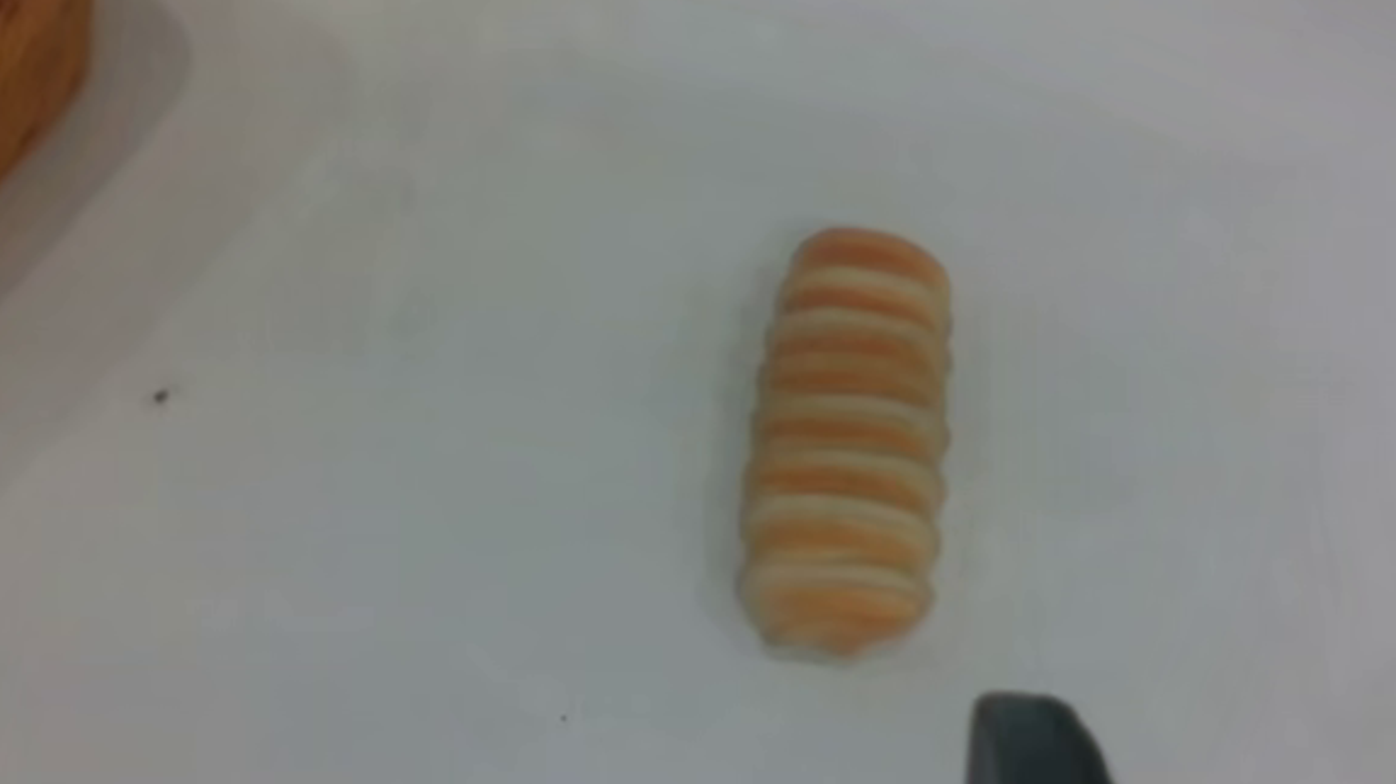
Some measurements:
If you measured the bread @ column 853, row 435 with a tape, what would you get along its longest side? It measures roughly 144 mm.
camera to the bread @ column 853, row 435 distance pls 462 mm, roughly.
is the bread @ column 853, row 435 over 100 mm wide No
